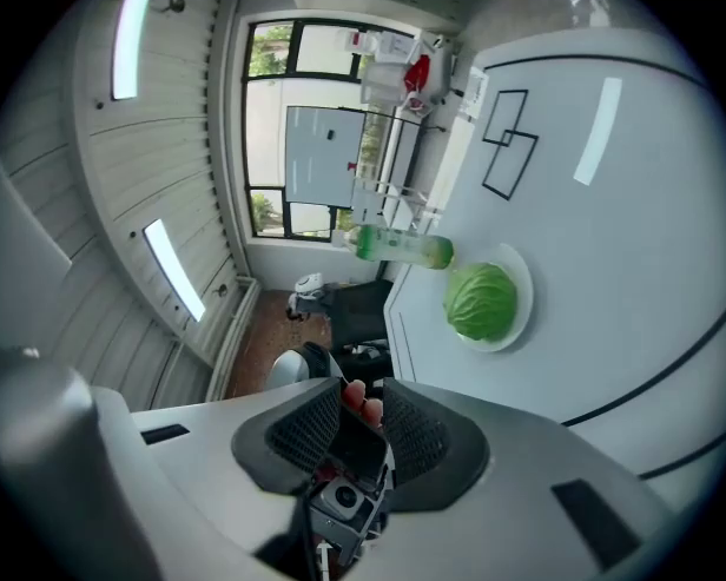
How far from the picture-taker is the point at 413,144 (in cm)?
190.6

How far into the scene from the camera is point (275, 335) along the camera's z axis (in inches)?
116.25

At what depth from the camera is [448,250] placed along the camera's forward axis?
0.970 ft

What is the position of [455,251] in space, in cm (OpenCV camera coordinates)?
(17.1, -7.2, 30.6)

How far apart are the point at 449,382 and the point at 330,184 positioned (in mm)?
2403

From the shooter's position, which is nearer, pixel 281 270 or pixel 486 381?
pixel 486 381

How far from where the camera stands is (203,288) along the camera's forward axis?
209.9 centimetres

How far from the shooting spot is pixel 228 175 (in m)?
2.00

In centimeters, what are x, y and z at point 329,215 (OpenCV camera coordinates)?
(-60.1, -136.3, 304.3)

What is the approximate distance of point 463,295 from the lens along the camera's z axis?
0.635 feet

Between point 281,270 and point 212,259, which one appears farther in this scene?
point 281,270

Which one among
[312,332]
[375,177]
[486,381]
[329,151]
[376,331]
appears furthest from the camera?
[312,332]

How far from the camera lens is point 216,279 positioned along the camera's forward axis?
2.40 metres

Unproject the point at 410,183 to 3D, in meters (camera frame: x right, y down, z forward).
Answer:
(0.700, -1.569, 2.344)

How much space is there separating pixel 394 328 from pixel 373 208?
1.46m

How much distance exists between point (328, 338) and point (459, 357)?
9.997 ft

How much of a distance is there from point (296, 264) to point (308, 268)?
24.0cm

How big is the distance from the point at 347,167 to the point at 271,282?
2.73 meters

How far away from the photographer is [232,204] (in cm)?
231.6

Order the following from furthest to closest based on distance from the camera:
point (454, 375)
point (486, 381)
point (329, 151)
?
point (329, 151) > point (454, 375) > point (486, 381)

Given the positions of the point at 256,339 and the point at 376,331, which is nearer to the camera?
the point at 376,331

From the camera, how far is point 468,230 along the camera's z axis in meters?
0.27

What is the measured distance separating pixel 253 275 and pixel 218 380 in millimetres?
2189
